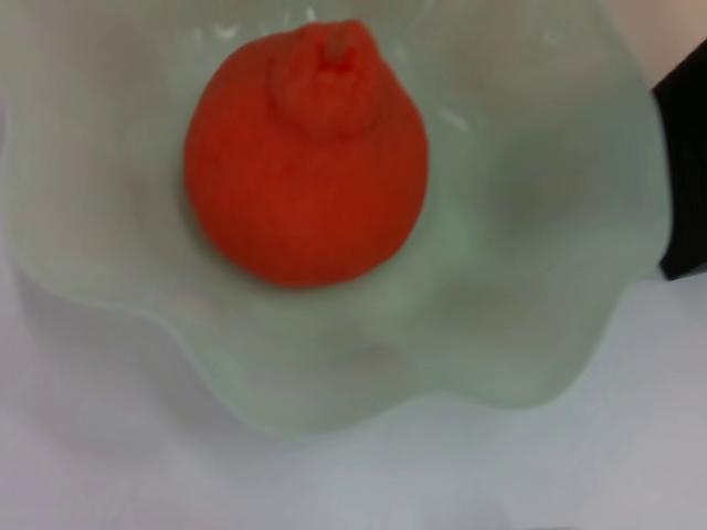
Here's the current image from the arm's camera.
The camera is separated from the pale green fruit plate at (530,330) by 21.0 centimeters.
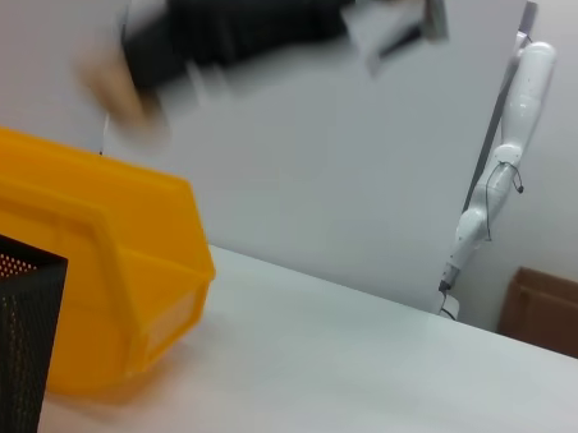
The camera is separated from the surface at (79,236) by 41.6 centimeters.
